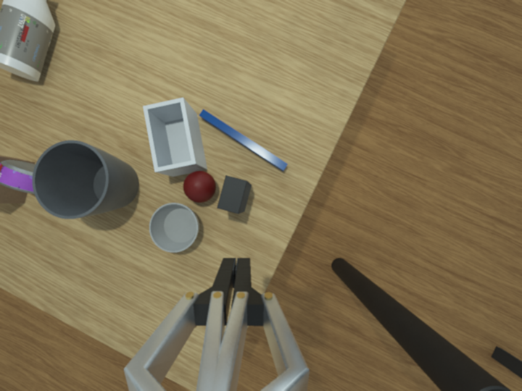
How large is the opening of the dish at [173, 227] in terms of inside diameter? 8 centimetres.
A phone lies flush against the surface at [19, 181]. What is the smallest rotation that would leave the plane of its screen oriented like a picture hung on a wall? 61°.
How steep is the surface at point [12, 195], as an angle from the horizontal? 90°.
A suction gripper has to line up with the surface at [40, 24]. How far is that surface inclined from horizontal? 78°.
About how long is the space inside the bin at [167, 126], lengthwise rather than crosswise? 10 centimetres.
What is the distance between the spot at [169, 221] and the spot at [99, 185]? 16 centimetres.
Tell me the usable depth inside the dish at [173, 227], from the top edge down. 3 centimetres.
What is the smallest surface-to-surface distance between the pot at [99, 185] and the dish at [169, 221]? 6 centimetres.
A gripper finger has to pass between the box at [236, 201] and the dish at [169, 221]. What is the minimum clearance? 5 centimetres.
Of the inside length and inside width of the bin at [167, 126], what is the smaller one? 6 centimetres.
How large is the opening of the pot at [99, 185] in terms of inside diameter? 11 centimetres.
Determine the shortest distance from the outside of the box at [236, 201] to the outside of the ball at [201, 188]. 2 centimetres.
